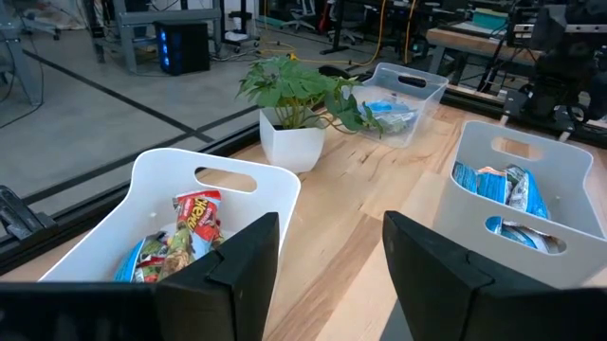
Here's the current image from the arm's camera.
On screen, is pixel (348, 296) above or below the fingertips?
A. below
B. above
A. below
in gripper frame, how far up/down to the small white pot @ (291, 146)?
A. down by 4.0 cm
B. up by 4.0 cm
A. down by 4.0 cm
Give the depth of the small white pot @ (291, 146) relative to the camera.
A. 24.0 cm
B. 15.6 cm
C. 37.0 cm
C. 37.0 cm
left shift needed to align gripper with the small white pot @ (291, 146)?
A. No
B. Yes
B. Yes
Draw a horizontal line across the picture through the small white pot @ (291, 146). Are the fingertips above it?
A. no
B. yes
A. no
